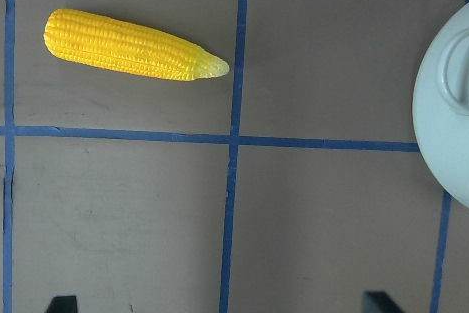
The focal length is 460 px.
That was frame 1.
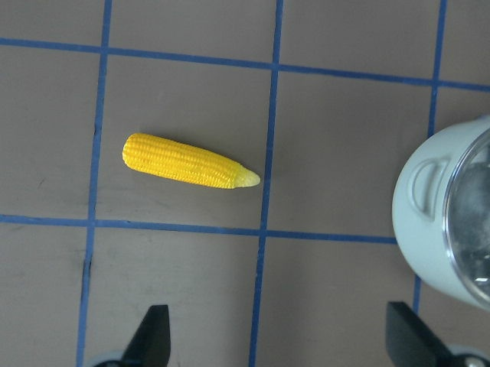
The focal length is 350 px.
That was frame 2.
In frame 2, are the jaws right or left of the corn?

right

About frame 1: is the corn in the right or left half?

left

